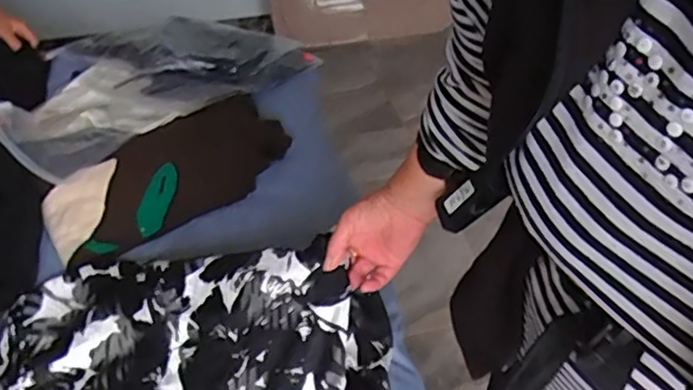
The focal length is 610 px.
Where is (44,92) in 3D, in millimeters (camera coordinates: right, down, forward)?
(-559, -190, 1138)

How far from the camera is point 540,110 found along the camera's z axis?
26.5 centimetres

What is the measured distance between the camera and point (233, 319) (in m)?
0.665

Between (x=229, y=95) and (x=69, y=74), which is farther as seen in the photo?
(x=69, y=74)

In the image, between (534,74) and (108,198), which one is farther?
(108,198)

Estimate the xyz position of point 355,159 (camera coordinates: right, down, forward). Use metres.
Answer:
(0.025, -0.102, 1.780)

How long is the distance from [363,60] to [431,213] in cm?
158.1

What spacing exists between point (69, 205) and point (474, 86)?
0.665 meters

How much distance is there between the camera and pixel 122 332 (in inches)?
27.83

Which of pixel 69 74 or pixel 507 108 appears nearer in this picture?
pixel 507 108

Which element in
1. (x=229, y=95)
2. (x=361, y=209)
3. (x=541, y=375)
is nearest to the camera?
(x=541, y=375)

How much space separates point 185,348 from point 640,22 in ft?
1.899

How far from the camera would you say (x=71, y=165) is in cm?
91.0

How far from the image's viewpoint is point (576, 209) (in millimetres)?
286

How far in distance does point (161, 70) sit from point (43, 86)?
0.731 ft

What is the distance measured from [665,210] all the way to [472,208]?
0.280m

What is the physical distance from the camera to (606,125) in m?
0.258

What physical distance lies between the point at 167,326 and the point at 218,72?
2.006 ft

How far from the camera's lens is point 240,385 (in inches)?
24.93

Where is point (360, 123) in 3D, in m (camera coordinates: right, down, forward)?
(0.044, -0.221, 1.895)

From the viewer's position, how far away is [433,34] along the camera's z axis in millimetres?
2209

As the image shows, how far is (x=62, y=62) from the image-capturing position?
1210mm

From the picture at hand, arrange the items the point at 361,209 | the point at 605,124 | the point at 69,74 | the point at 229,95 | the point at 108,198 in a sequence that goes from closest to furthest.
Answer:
the point at 605,124 < the point at 361,209 < the point at 108,198 < the point at 229,95 < the point at 69,74
